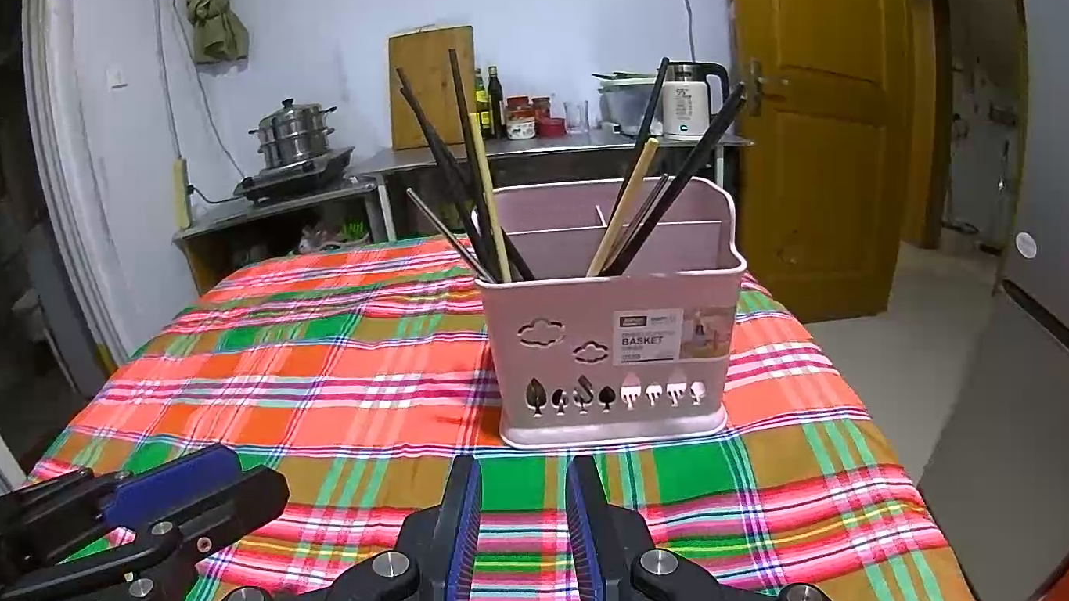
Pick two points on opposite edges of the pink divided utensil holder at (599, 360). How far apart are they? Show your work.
Physical size ≈ 13.5 cm
Edges: (487, 322), (736, 301)
Apparent size = sqrt((736 - 487)^2 + (322 - 301)^2) = 250 px
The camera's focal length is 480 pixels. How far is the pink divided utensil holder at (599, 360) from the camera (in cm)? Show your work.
Depth = focal length * physical size / apparent size = 480 * 13.5 / 250 = 25.9 cm
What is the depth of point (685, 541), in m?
0.22
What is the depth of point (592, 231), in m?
0.27
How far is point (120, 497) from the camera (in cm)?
11.6
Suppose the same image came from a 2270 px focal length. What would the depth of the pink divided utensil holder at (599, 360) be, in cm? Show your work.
Depth = focal length * physical size / apparent size = 2270 * 13.5 / 250 = 122.6 cm
